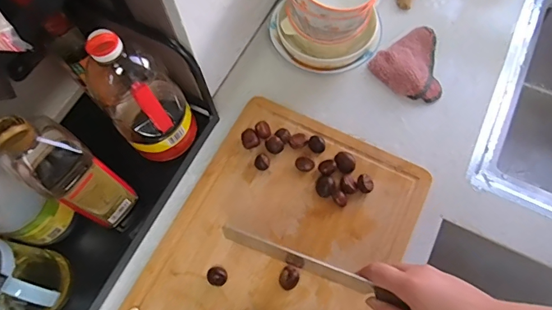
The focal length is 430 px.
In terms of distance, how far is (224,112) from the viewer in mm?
706

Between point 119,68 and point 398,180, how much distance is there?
0.40 meters

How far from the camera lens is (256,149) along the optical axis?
63.6 centimetres

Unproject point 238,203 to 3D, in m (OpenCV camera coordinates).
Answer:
(-0.054, 0.069, 0.617)

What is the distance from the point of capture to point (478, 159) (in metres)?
0.64

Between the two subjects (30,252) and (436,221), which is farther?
(436,221)

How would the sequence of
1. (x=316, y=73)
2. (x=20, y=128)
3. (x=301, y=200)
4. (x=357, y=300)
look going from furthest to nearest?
(x=316, y=73), (x=301, y=200), (x=357, y=300), (x=20, y=128)

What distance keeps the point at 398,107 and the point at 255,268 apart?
0.33m

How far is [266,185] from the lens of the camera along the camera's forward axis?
24.51 inches

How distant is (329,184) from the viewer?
1.963 feet

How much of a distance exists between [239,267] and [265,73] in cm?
31.0

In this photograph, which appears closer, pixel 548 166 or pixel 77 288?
pixel 77 288

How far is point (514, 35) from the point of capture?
0.72m

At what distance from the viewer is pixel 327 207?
1.963 ft

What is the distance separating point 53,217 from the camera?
56.7cm

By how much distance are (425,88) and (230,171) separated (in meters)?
0.33

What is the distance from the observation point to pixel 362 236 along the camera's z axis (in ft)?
1.91

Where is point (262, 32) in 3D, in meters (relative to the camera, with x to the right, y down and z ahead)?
(-0.023, -0.203, 0.690)

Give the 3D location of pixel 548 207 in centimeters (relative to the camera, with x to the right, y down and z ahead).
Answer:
(38.2, 7.2, 60.7)

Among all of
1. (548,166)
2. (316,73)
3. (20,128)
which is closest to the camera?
(20,128)

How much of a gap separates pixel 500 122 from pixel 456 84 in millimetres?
87

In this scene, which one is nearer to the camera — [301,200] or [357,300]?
[357,300]

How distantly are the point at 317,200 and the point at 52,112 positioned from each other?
1.398 ft
